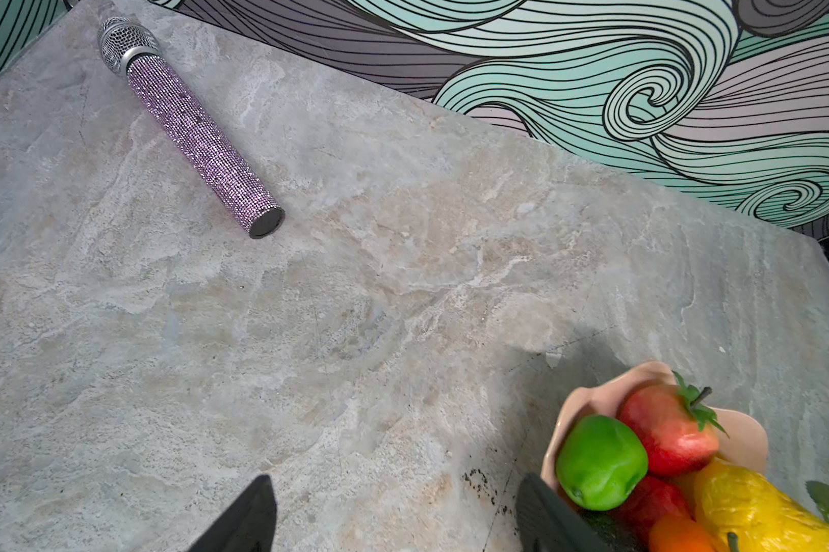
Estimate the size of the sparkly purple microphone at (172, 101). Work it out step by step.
Real span ≈ 23.2 cm
Edges: (105, 20), (277, 226)
Span in the image = √((277 − 105)² + (226 − 20)²) = 268 px
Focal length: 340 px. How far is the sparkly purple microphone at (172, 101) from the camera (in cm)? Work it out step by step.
Distance from the camera = focal length × real span ÷ span in the image = 340 × 23.2 ÷ 268 = 29.4 cm
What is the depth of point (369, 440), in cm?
26.6
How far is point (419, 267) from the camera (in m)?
0.346
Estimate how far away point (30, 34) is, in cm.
38.3
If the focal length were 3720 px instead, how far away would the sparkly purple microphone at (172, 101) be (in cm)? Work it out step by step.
Distance from the camera = focal length × real span ÷ span in the image = 3720 × 23.2 ÷ 268 = 322.0 cm
